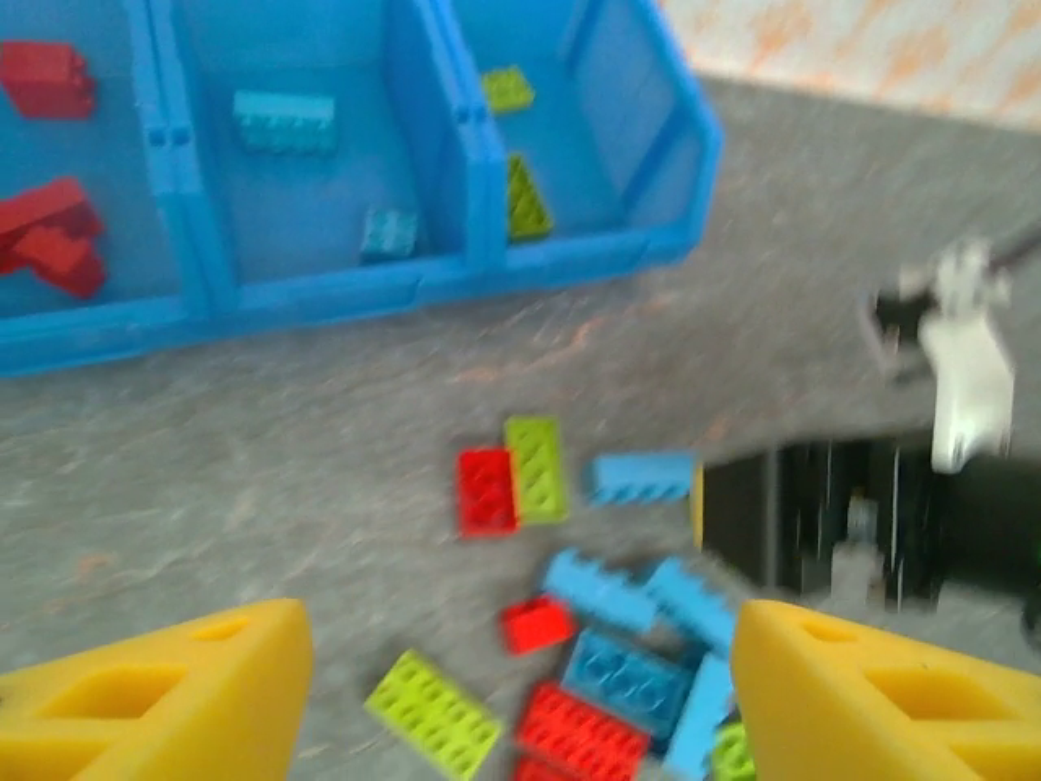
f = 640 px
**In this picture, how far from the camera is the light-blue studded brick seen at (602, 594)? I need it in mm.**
I'd estimate 349 mm.

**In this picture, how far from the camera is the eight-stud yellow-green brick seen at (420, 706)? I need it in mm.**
I'd estimate 321 mm.

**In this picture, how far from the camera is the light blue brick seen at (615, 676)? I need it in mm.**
I'd estimate 343 mm.

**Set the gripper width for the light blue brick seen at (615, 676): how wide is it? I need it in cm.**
Roughly 3.6 cm.

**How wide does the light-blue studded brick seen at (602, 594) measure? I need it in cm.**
It's about 2.6 cm across.

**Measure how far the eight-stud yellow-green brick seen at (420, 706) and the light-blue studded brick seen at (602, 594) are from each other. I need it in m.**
I get 0.111 m.

